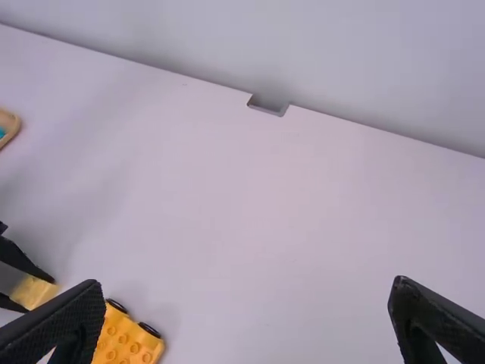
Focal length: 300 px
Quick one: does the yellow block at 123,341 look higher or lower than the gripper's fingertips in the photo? lower
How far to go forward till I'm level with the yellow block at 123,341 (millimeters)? 128
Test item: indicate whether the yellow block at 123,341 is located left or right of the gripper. left
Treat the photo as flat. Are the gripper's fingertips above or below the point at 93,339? above
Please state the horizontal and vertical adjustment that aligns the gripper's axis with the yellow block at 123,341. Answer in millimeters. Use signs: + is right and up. (-122, -199)
